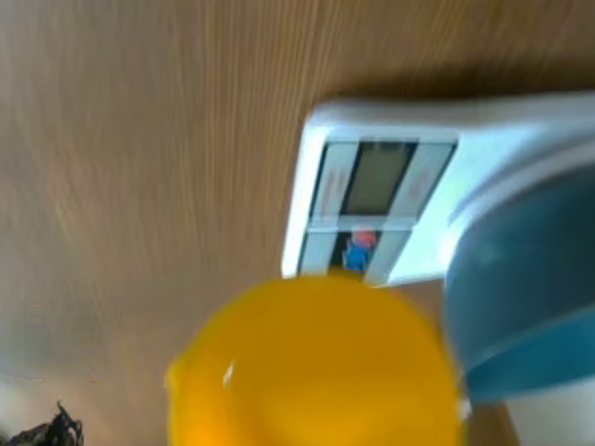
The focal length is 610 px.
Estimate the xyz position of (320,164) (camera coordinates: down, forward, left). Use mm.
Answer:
(-24, 254, -10)

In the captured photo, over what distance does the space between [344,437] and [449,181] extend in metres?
0.166

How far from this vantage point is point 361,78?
0.235 m

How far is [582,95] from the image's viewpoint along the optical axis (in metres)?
0.259

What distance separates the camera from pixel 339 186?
270 millimetres

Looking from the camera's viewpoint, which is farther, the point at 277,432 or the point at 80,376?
the point at 80,376

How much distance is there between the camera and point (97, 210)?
28.2 cm

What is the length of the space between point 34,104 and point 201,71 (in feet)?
0.193

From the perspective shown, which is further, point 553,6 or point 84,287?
point 84,287

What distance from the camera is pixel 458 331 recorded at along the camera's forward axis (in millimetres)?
268

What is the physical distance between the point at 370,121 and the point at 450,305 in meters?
0.103

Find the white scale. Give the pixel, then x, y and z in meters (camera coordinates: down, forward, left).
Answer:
[380,201], at (-0.010, 0.284, -0.040)

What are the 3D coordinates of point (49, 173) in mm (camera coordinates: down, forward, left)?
(-20, 252, 99)

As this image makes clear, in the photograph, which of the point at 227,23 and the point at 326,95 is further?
the point at 326,95

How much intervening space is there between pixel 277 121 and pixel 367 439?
148mm

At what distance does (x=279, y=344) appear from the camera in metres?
0.135

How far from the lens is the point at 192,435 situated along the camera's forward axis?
134mm

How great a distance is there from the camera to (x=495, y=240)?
26.2 centimetres
